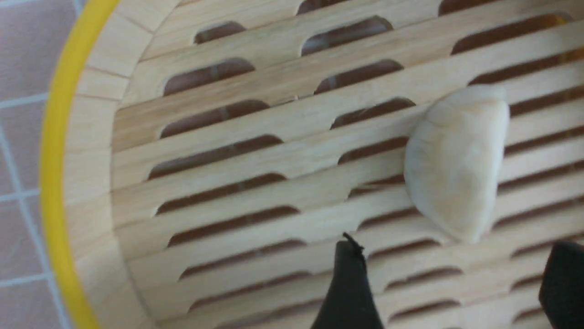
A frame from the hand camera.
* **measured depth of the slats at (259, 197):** 17.2 centimetres
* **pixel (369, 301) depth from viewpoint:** 8.9 centimetres
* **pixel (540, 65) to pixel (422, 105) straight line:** 4.8 centimetres
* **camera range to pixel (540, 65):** 16.3 centimetres
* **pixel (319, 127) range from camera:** 16.8 centimetres
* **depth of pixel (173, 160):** 17.1 centimetres
